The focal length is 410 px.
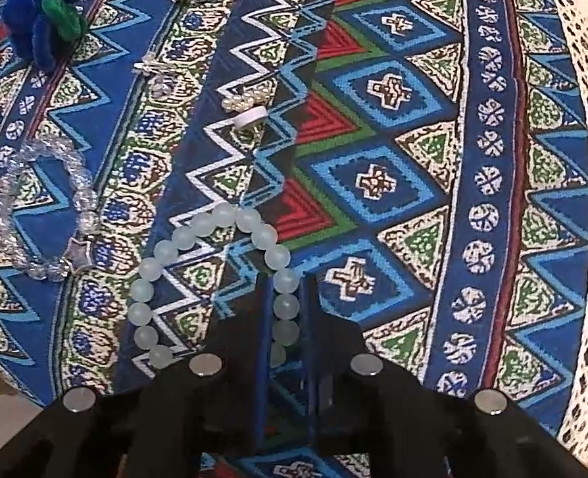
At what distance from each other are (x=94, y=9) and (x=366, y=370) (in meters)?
0.208

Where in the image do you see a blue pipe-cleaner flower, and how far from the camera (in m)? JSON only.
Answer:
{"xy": [47, 16], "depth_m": 0.136}

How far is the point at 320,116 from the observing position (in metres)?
0.145

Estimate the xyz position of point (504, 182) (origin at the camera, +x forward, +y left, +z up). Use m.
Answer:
(0.133, -0.077, 0.019)

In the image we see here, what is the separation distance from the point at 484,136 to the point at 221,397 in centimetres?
12.6

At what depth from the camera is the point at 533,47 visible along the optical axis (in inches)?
5.65

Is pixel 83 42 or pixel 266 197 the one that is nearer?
pixel 266 197

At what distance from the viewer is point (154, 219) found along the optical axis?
5.63 inches

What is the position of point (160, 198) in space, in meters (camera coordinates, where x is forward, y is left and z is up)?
(0.144, 0.049, 0.014)

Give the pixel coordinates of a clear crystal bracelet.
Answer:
[50, 207]

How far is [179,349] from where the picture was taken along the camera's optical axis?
0.134 metres

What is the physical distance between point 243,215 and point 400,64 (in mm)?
85

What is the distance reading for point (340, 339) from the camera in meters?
0.095

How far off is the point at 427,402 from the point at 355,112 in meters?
0.107

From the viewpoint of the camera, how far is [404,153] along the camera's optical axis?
0.139 meters

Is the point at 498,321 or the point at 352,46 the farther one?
the point at 352,46

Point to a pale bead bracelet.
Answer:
[188, 239]

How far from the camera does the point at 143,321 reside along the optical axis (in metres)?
0.136

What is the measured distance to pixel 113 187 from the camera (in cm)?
14.7

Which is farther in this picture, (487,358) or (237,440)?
(487,358)
